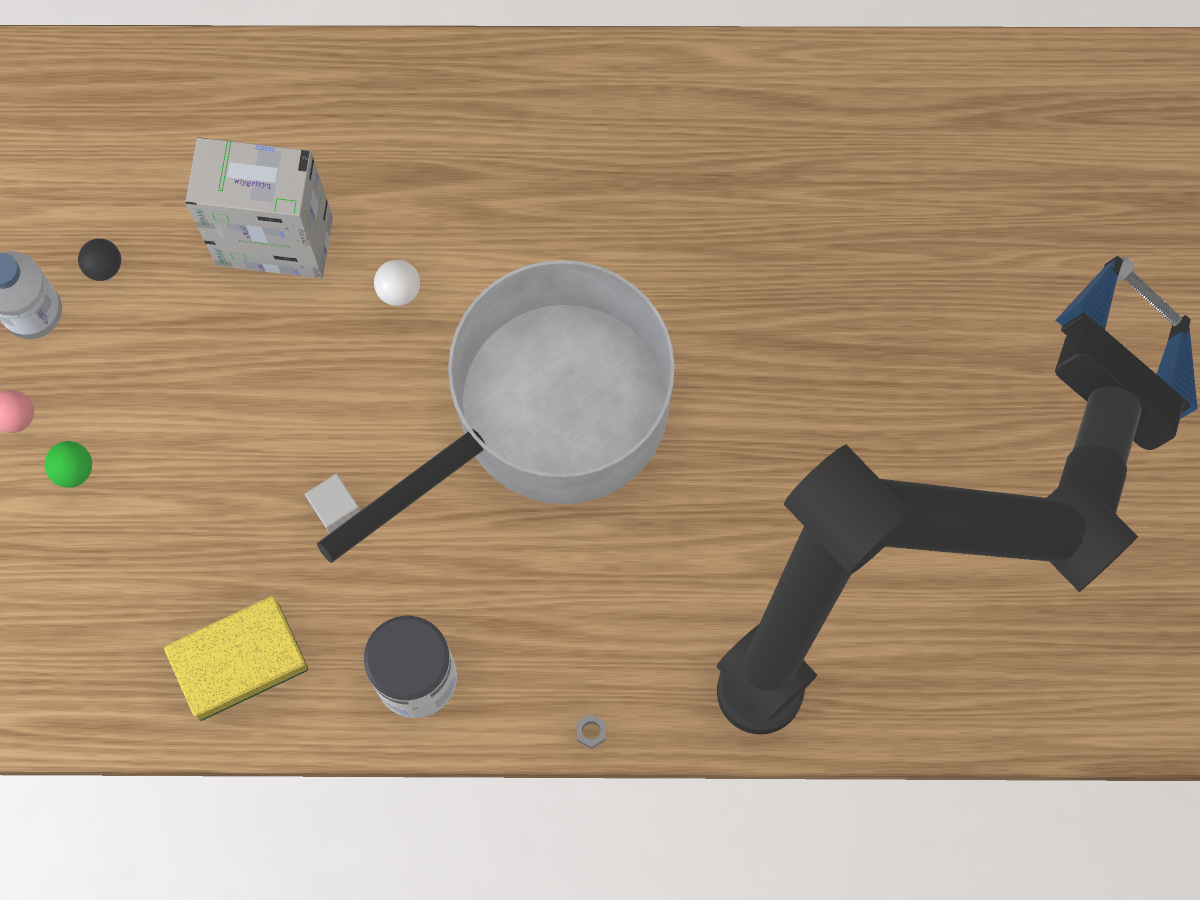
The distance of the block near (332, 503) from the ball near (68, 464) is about 0.24 meters.
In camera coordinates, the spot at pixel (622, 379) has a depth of 2.31 meters.
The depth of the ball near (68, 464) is 2.26 meters.
